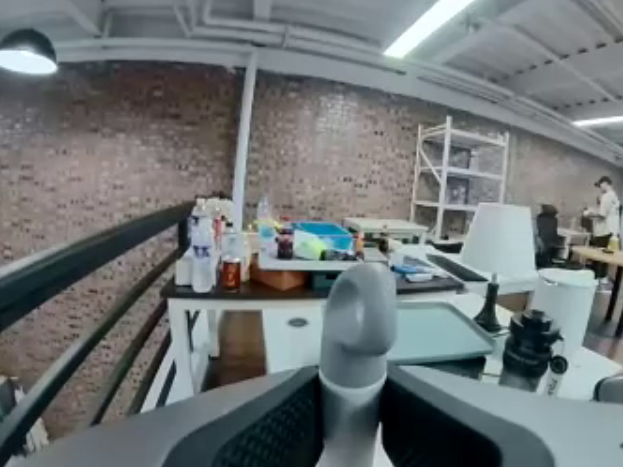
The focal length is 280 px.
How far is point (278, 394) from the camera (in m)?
0.08
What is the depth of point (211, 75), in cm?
272.9
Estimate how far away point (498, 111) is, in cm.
414.9
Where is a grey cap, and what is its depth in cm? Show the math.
Position in the image: (359, 316)
Opposite edges: (323, 322), (394, 328)
Size in pixels = √((394 - 323)² + (328 - 322)²) = 71 px
True size ≈ 2.3 cm
Depth = focal length · true size / size in pixels = 280 · 2.3 / 71 = 9.1 cm
